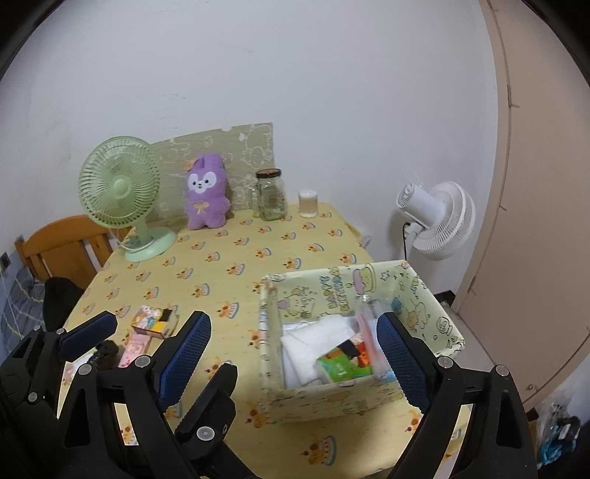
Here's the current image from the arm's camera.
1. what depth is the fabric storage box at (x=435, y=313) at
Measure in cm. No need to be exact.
21 centimeters
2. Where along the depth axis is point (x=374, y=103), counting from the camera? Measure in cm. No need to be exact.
60 centimeters
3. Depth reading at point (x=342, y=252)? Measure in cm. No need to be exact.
49 centimeters
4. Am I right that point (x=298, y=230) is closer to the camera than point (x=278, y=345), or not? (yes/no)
no
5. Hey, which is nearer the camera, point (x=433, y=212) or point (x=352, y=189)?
point (x=433, y=212)
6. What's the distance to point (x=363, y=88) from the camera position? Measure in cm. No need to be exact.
57 centimeters
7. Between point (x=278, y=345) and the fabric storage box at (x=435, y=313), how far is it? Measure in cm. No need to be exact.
18 centimeters
